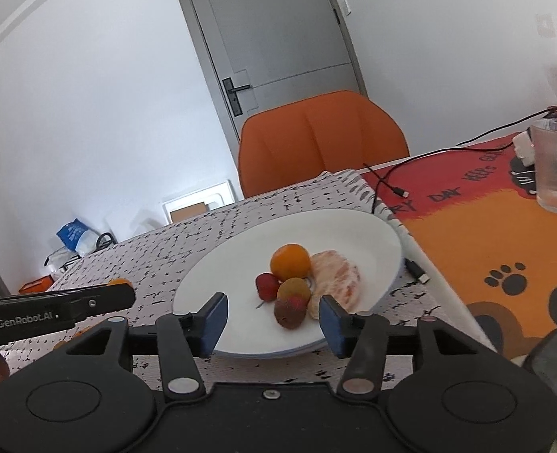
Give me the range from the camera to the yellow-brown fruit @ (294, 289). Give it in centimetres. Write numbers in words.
twenty-four centimetres
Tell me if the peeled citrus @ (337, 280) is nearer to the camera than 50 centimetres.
yes
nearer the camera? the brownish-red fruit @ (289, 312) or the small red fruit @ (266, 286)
the brownish-red fruit
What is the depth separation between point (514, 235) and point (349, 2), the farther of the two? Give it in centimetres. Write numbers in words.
ninety-eight centimetres
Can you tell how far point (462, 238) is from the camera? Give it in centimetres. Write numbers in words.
twenty-seven centimetres
